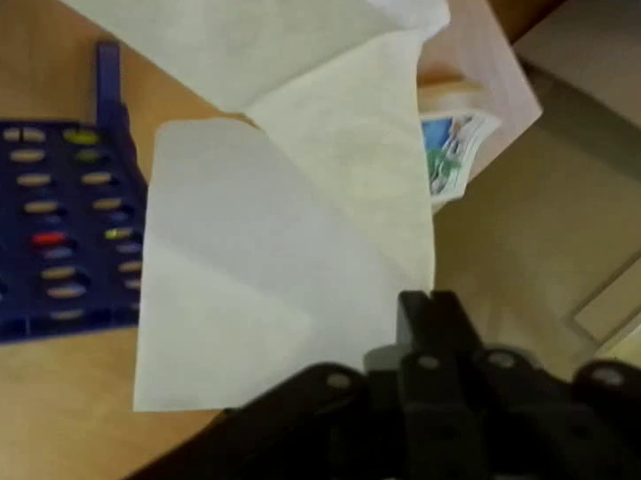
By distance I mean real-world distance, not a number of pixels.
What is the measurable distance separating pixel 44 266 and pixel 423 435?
0.254m

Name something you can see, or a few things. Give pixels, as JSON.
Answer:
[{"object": "sheet", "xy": [267, 286]}]

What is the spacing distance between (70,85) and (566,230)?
1003 millimetres

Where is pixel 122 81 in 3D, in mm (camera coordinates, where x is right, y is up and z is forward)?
(-146, 117, 479)

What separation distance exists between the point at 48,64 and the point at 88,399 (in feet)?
1.095

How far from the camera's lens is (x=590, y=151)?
126.3 cm

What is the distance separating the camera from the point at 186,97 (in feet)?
1.666

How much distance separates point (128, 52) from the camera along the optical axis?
0.470 m

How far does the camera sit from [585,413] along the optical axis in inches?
4.01

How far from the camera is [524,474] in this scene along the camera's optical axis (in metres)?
0.103

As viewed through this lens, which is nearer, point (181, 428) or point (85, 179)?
point (85, 179)

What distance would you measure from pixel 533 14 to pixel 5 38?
1.215 meters

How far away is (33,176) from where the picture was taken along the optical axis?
370 millimetres

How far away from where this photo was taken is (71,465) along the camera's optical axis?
0.670 metres

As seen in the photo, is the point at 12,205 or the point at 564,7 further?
the point at 564,7

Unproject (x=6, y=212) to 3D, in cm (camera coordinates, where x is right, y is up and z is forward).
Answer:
(-16.2, 1.4, 33.3)

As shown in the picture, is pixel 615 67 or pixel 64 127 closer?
pixel 64 127

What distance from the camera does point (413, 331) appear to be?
0.474ft
